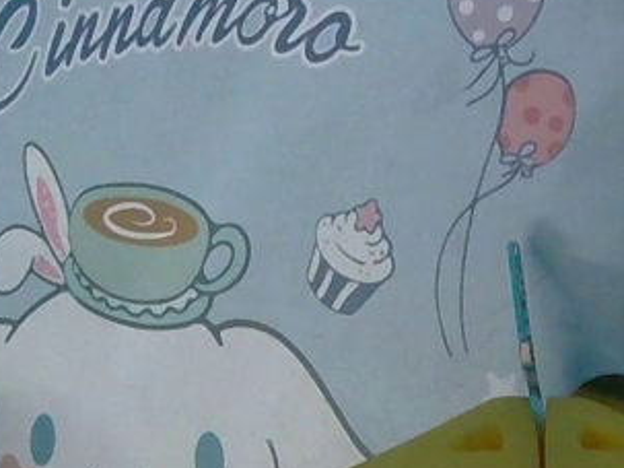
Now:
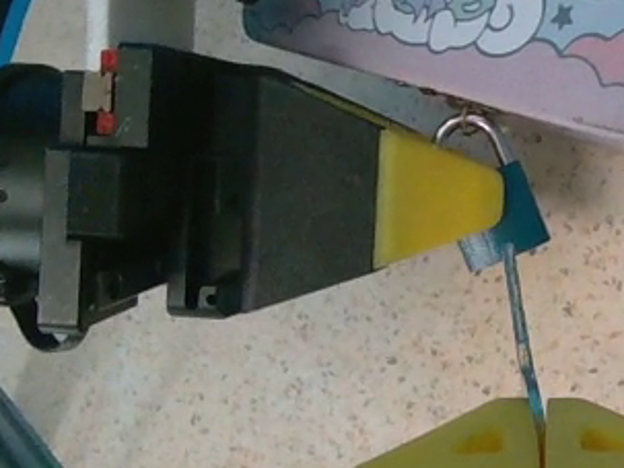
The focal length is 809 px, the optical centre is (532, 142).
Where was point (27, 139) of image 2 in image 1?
out of view
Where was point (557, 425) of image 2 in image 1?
on the gripper
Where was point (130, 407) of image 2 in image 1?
out of view
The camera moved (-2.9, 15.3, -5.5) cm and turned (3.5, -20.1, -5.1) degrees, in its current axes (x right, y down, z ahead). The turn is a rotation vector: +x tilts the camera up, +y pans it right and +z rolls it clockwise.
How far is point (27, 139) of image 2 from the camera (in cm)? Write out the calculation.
Same point in image 1: out of view, so can't triangulate
Depth ≈ 20.3 cm
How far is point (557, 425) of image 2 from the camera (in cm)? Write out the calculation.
Same point in image 1: it moves with the camera, so can't triangulate
Depth ≈ 8.3 cm
